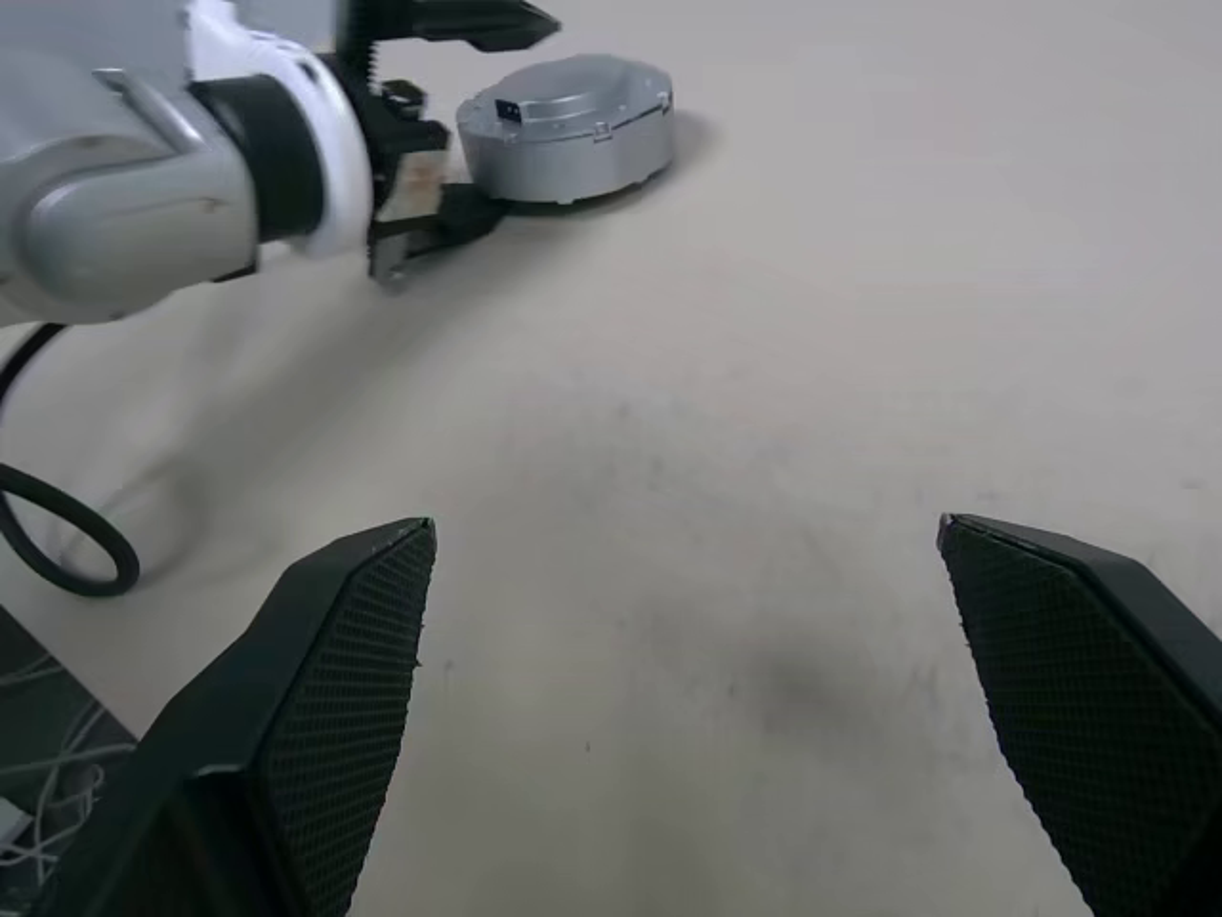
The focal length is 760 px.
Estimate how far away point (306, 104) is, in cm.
22.4
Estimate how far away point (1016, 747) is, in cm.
8.4
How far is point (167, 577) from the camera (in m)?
0.224
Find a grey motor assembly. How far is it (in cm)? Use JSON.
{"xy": [575, 128], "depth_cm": 28.9}
